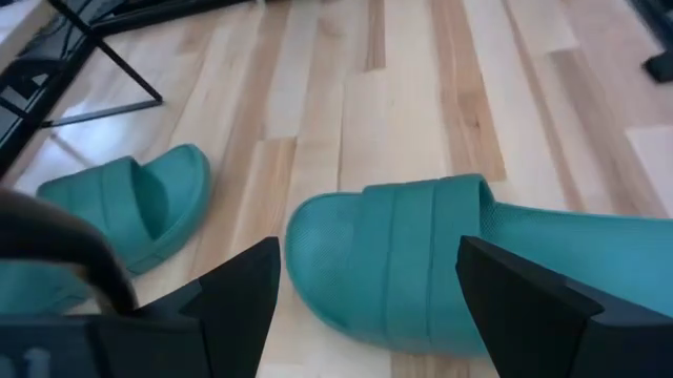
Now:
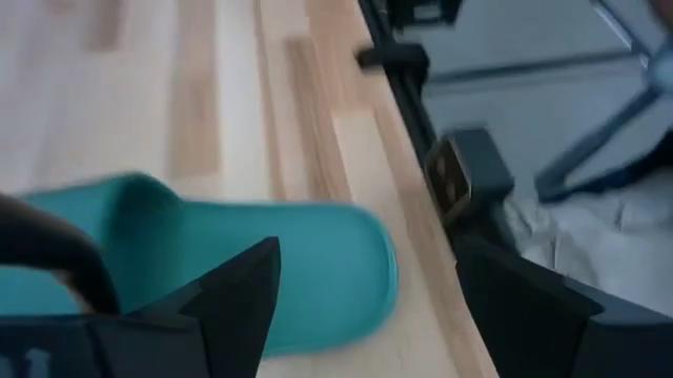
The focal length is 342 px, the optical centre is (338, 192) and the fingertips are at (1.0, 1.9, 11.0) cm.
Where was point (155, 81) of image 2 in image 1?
[424, 93]
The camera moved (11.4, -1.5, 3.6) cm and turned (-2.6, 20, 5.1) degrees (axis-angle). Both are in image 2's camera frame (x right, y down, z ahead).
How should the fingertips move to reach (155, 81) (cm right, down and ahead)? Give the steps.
In image 1: (424, 93)
Lens distortion: small
Corrected for the turn = (424, 93) rotated by (2.6, -20, -5.1) degrees = (293, 76)
Shift in x = 293 - 155 = 138 px
Pixels from centre = 293 - 338 = -45 px
Depth = (focal length * move right - pixels from centre * move ahead) / shift = (342 * 11.4 - (-45) * 3.6) / 138 = (3898.8 - (-162)) / 138 = 4060.8 / 138 = 29.4 cm
Right of the camera ~ -16.0 cm
Down from the camera ~ -9.7 cm
Offset = (right, down, depth) - fingertips = (-16.0, -9.7, 29.4) - (1.0, 1.9, 11.0) = (-17.0, -11.6, 18.4) cm
Would closing now pinch that exact spot? no
